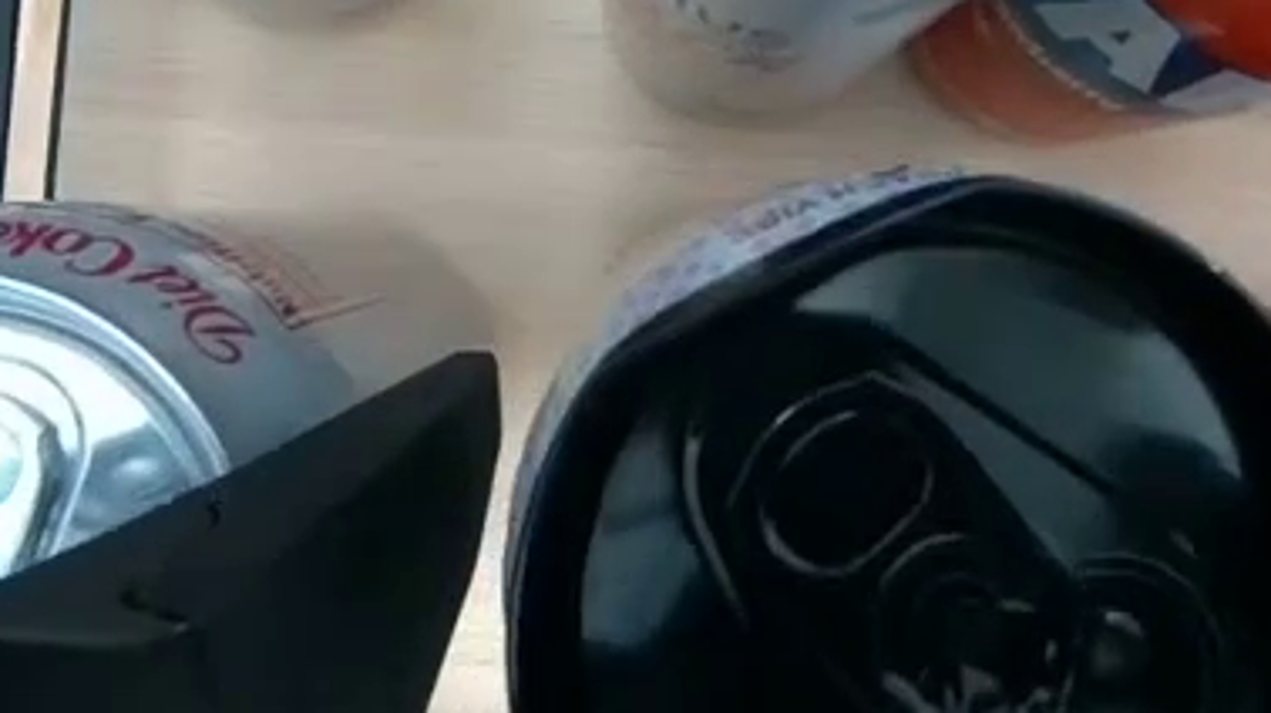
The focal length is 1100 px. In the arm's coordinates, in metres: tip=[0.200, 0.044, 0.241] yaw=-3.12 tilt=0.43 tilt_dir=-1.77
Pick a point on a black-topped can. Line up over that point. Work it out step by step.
Black-topped can: pixel (946, 529)
Spot straight below the gripper: (859, 388)
Gap right in the picture ≈ -0.001 m
Gap up in the picture ≈ -0.006 m
Picture right, in the arm's axes = (cos(yaw), sin(yaw)) = (cos(-3.12), sin(-3.12)) = (-1.000, -0.022)
Picture up, in the arm's axes = (-sin(yaw), cos(yaw)) = (0.022, -1.000)
Move = gap right × picture right + gap up × picture up = -0.001 × (-1.000, -0.022) + (-0.006) × (0.022, -1.000) = (0.001, 0.006) m
Goal = tip + move = (0.200, 0.044) + (0.001, 0.006) = (0.201, 0.050) m
Length of the move = √(0.001² + 0.006²) = 0.006 m
Lined up to begin with (within 0.02 m)? 0.006 < 0.02, so yes
